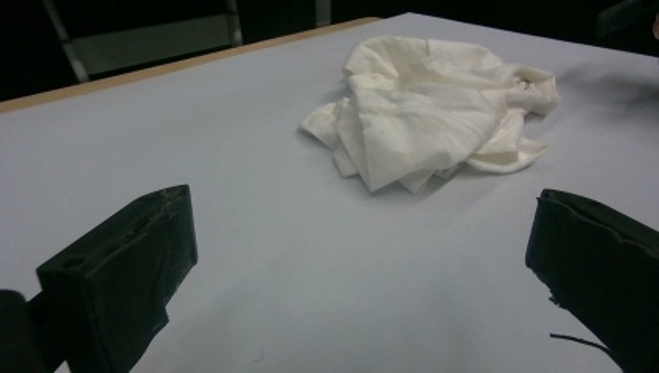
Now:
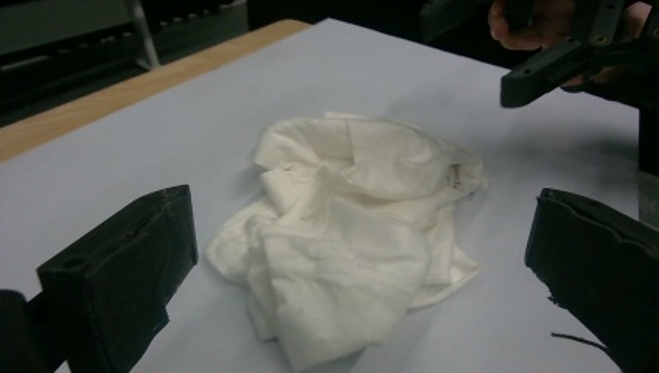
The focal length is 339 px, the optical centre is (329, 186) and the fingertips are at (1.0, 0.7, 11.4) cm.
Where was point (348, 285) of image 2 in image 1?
[424, 114]
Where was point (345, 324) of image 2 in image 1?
[420, 141]
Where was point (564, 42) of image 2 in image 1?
out of view
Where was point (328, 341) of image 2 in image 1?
[405, 154]
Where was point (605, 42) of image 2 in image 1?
out of view
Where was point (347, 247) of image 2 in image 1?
[424, 97]
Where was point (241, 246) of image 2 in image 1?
[330, 118]
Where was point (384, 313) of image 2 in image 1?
[455, 141]
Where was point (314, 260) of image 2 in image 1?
[396, 102]
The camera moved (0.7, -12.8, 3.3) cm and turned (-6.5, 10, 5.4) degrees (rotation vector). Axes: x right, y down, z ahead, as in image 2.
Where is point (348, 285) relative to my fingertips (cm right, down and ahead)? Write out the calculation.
Match in image 1: (424, 114)
Lens distortion: small
With the camera's turn undone = (424, 114) rotated by (6.5, -10, -5.4) degrees = (356, 70)
Disparity in y = 70 - 285 = -215 px
Pixels from centre = 70 - 186 = -116 px
Depth = (focal length * move down - pixels from centre * move ahead) / disparity = (339 * (-12.8) - (-116) * 3.3) / (-215) = (-4339.2 - (-382.8)) / (-215) = -3956.4 / (-215) = 18.4 cm
Right of the camera = (x - centre x) * depth / focal length = (348 - 329) * 18.4 / 339 = 1.0 cm
Down from the camera = (y - centre y) * depth / focal length = (285 - 186) * 18.4 / 339 = 5.4 cm
From the fingertips = (right, down, depth) - fingertips = (1.0, 5.4, 18.4) - (1.0, 0.7, 11.4) = (0.0, 4.7, 7.0) cm
Between the fingers? no
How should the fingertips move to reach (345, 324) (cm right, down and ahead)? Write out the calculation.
Match in image 1: (420, 141)
Lens distortion: small
With the camera's turn undone = (420, 141) rotated by (6.5, -10, -5.4) degrees = (354, 97)
Disparity in y = 97 - 324 = -227 px
Pixels from centre = 97 - 186 = -89 px
Depth = (focal length * move down - pixels from centre * move ahead) / disparity = (339 * (-12.8) - (-89) * 3.3) / (-227) = (-4339.2 - (-293.7)) / (-227) = -4045.5 / (-227) = 17.8 cm
Right of the camera = (x - centre x) * depth / focal length = (345 - 329) * 17.8 / 339 = 0.8 cm
Down from the camera = (y - centre y) * depth / focal length = (324 - 186) * 17.8 / 339 = 7.2 cm
From the fingertips = (right, down, depth) - fingertips = (0.8, 7.2, 17.8) - (1.0, 0.7, 11.4) = (-0.2, 6.5, 6.4) cm
Between the fingers? no
